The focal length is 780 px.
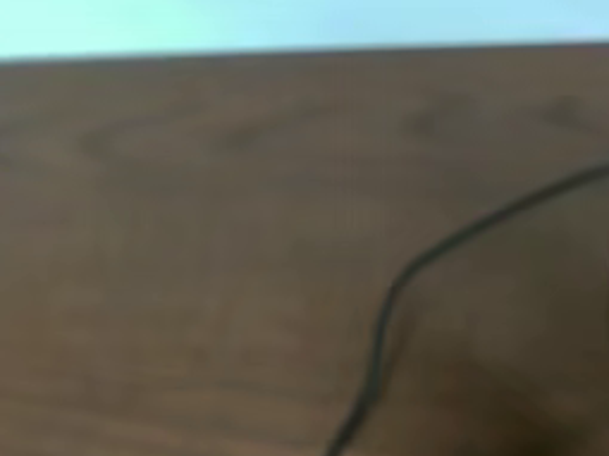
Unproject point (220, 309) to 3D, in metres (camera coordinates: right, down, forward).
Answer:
(-0.049, 0.047, 0.456)

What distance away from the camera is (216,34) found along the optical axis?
61.0 centimetres

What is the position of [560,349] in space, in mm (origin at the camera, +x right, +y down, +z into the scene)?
(136, 64, 416)

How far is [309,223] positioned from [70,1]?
276mm

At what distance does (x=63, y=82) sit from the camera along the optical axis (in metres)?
0.617

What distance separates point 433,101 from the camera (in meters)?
0.558

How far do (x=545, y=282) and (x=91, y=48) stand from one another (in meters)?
0.405

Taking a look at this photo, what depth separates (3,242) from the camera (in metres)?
0.508

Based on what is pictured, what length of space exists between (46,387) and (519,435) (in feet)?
0.828

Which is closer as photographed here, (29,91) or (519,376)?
(519,376)

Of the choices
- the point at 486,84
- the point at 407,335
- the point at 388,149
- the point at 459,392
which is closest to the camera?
the point at 459,392

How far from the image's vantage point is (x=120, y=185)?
1.748 feet

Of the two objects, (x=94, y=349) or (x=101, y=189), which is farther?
(x=101, y=189)

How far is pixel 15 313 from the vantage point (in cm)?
46.8

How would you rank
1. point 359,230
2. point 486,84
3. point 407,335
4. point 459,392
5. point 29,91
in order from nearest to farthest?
1. point 459,392
2. point 407,335
3. point 359,230
4. point 486,84
5. point 29,91

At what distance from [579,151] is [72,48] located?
404 mm

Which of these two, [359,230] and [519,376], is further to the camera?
[359,230]

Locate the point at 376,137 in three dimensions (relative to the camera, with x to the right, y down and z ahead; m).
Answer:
(0.050, -0.064, 0.539)

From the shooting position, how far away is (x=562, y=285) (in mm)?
444

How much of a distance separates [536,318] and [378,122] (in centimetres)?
18.7

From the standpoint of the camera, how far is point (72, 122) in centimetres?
58.1

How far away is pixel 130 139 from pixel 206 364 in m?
0.204

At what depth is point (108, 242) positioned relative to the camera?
1.635 ft
